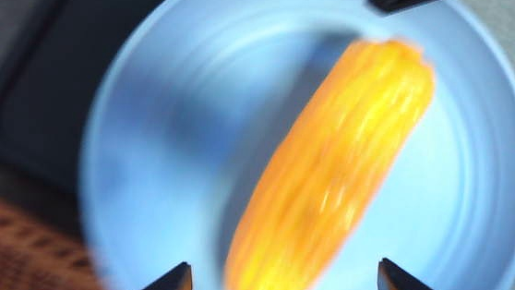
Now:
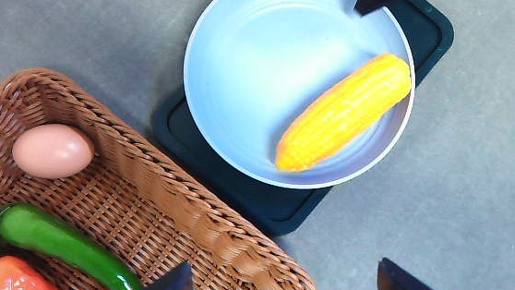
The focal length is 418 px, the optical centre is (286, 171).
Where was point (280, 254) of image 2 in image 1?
out of view
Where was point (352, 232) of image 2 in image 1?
hidden
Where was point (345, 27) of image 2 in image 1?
out of view
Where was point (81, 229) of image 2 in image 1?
out of view
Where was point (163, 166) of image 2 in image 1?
out of view
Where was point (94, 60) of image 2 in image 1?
out of view
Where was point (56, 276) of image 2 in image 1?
out of view
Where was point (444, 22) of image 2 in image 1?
out of view
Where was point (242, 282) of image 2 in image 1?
out of view
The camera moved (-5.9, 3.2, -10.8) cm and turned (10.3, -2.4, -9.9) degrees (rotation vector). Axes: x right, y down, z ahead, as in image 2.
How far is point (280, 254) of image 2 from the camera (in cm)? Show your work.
Same point in image 1: out of view, so can't triangulate
Depth by eye ≈ 30.9 cm
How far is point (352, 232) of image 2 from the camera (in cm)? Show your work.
Same point in image 1: hidden, so can't triangulate
Depth by eye ≈ 37.7 cm
